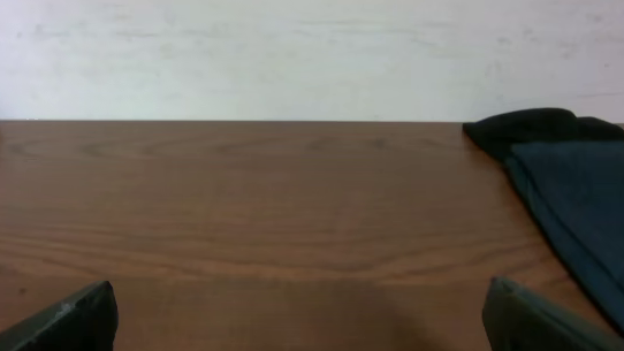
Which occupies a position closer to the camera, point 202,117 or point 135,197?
point 135,197

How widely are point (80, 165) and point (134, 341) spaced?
0.314m

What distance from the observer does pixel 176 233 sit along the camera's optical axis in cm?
37.1

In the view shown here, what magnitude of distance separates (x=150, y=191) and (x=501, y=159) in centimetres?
44.6

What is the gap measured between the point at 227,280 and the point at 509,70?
50.0cm

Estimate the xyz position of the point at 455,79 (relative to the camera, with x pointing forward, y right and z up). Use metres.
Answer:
(0.565, 0.214, 0.143)

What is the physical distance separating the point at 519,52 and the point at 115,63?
1.949 feet

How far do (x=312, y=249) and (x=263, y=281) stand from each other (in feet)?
0.194

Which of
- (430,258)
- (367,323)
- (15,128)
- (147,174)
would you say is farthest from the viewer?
(15,128)

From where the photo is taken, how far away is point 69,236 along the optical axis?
0.362 metres

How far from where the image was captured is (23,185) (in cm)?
44.0

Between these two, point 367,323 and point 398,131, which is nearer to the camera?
point 367,323

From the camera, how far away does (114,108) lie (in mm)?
585

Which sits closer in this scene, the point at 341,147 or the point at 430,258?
the point at 430,258

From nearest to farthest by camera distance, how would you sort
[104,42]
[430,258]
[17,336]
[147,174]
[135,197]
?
[17,336]
[430,258]
[135,197]
[147,174]
[104,42]

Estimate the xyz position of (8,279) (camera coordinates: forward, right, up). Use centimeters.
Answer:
(31.4, -26.6, -9.1)

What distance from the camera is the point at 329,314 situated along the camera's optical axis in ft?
0.952

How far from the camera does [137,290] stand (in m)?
0.307

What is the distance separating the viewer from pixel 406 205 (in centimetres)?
41.7

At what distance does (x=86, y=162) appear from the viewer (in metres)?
0.488

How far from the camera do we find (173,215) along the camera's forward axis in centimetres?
39.4

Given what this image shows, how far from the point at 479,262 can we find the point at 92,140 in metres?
0.534

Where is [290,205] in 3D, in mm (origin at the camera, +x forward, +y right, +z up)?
(415, -24, -33)
